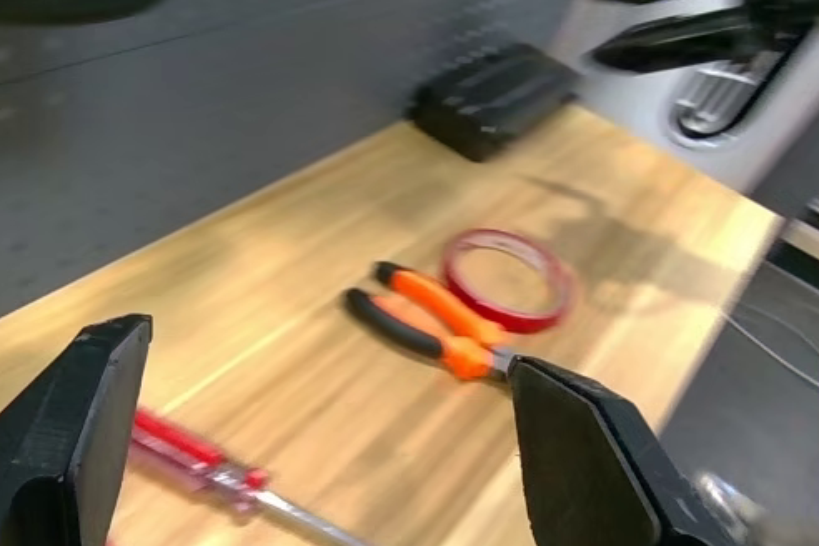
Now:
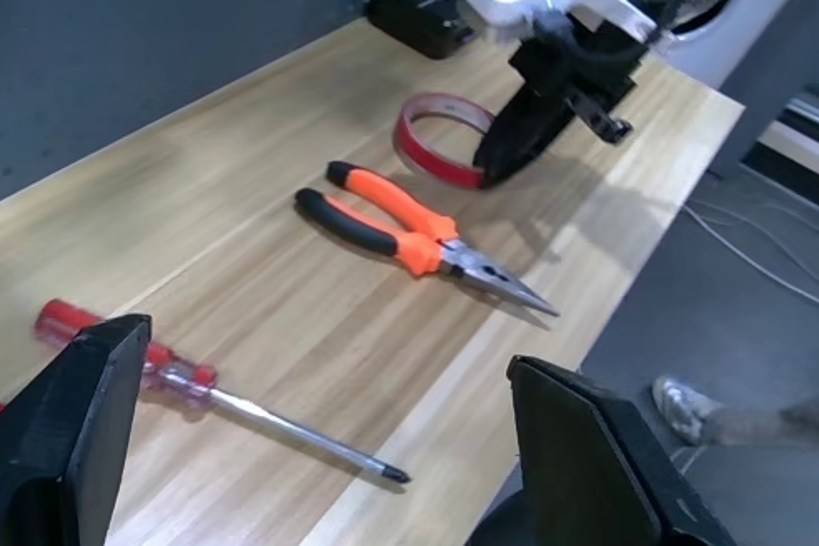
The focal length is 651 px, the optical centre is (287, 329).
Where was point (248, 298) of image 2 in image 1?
[296, 398]
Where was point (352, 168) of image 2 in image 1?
[398, 269]
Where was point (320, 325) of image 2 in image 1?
[368, 428]
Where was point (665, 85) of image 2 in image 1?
[701, 194]
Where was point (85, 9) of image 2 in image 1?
[156, 116]
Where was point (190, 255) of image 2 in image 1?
[239, 351]
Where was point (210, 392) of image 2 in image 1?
[258, 496]
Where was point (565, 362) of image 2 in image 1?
hidden
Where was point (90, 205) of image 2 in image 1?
[143, 297]
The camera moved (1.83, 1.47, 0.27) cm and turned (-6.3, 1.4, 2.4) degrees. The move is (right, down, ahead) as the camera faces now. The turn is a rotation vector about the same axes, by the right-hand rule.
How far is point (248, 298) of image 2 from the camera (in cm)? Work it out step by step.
Same point in image 1: (296, 398)
Lens distortion: small
Without the rotation = (296, 398) rotated by (6.3, -1.4, -2.4) degrees = (281, 326)
Parallax in x = 281 - 248 = 33 px
Pixels from centre = 281 - 287 = -6 px
Depth = (focal length · move right - pixels from centre · move ahead) / parallax = (651 · 1.83 - (-6) · 0.27) / 33 = (1191.33 - (-1.62)) / 33 = 1192.95 / 33 = 36.1 cm
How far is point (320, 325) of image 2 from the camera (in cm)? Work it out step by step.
Same point in image 1: (368, 428)
Lens distortion: small
Without the rotation = (368, 428) rotated by (6.3, -1.4, -2.4) degrees = (354, 352)
Parallax in x = 354 - 320 = 34 px
Pixels from centre = 354 - 287 = 67 px
Depth = (focal length · move right - pixels from centre · move ahead) / parallax = (651 · 1.83 - 67 · 0.27) / 34 = (1191.33 - 18.09) / 34 = 1173.24 / 34 = 34.5 cm
